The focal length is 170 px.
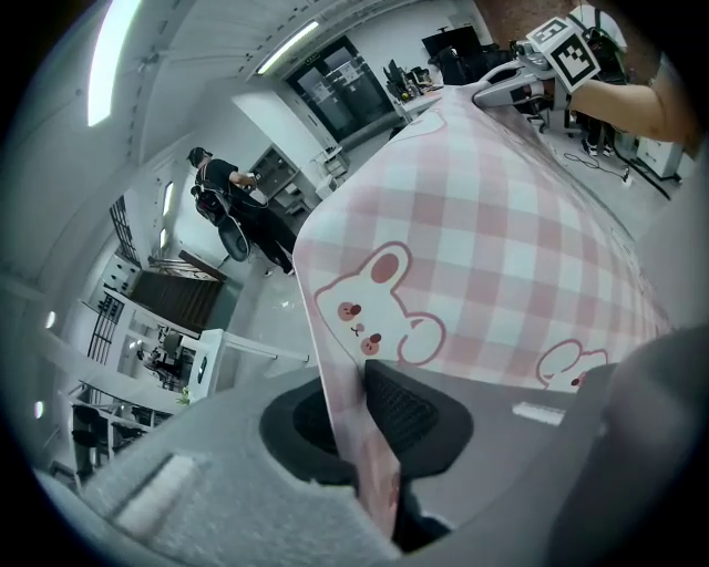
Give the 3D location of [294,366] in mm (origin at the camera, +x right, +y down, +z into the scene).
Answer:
(-392, 537, 947)

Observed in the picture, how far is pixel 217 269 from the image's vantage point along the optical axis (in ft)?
6.664

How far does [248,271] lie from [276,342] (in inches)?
38.60

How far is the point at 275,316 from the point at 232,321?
0.638 meters

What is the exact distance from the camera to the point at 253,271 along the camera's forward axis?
62.65 inches

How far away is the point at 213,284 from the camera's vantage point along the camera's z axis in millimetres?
1895

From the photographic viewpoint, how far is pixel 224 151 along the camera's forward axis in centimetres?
189.3

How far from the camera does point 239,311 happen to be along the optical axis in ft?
4.578

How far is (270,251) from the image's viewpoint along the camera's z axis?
1534 millimetres

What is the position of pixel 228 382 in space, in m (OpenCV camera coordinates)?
(-1.113, 0.890, 1.110)

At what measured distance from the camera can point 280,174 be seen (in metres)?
2.250

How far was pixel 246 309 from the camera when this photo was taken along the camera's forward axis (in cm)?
137.0

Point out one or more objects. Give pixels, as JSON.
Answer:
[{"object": "cloth", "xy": [499, 255]}]
